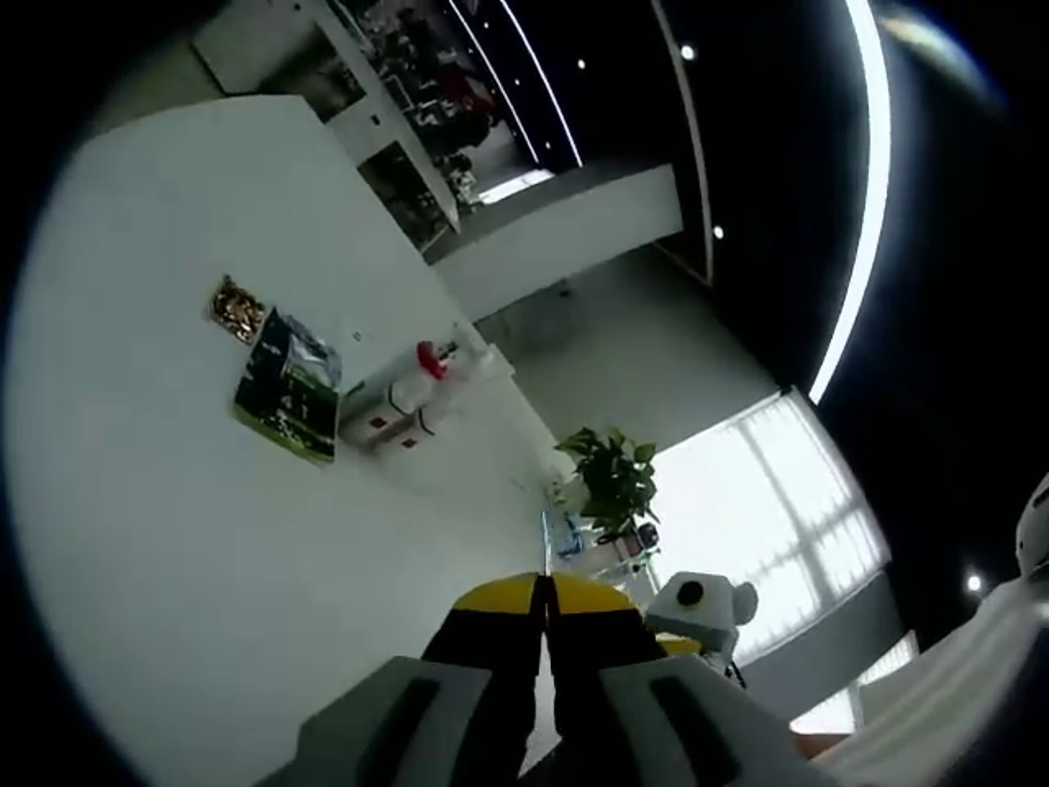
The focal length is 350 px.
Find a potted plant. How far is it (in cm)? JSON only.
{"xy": [613, 466], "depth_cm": 101.7}
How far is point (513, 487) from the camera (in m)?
0.81
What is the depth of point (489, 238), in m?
2.38
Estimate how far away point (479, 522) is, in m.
0.55
